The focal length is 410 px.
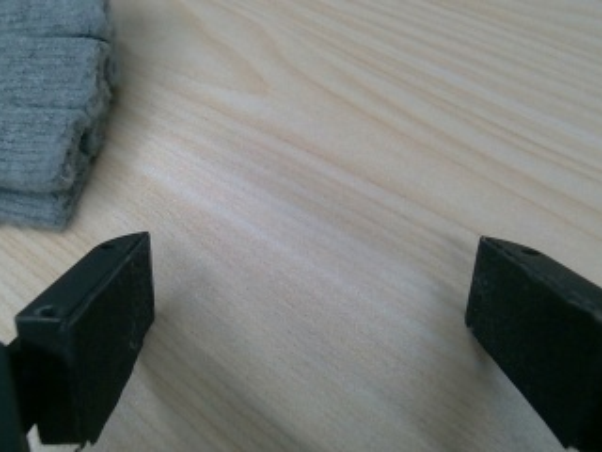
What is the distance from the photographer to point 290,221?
0.382 feet

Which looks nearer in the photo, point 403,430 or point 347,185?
point 403,430

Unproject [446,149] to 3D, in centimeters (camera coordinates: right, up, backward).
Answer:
(4.6, 2.4, -13.4)

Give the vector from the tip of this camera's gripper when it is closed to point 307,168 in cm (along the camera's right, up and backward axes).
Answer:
(0.2, 2.4, -1.3)

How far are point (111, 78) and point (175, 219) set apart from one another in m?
0.056

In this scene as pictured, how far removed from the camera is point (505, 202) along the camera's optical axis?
12.5cm

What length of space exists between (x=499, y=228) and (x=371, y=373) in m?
0.057

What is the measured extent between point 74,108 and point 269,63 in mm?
69

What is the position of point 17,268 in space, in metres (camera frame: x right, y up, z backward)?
(-0.076, -0.011, -0.103)

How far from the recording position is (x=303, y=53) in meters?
0.152

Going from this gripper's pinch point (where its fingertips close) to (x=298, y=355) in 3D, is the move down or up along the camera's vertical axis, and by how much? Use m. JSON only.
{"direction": "down", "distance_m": 0.025}

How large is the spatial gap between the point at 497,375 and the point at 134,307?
0.277ft

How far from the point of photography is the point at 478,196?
0.412 ft

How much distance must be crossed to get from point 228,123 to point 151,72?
3.7cm

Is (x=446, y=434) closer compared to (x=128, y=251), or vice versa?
(x=128, y=251)

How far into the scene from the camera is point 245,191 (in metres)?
0.120

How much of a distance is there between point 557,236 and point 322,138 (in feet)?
0.241

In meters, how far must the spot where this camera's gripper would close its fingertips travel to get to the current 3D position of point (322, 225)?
0.010

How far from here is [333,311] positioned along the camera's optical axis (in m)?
0.105

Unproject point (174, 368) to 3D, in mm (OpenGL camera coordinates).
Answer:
(-30, -34, -95)

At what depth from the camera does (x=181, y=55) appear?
0.147 metres

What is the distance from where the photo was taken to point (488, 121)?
0.141 meters

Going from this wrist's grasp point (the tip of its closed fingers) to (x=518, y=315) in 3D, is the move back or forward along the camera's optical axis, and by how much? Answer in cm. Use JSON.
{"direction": "back", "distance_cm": 3.5}

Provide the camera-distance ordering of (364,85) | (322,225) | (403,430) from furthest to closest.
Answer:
(364,85), (322,225), (403,430)

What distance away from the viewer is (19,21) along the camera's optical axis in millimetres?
120

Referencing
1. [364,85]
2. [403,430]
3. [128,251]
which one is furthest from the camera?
[364,85]

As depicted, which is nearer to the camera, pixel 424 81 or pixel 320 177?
pixel 320 177
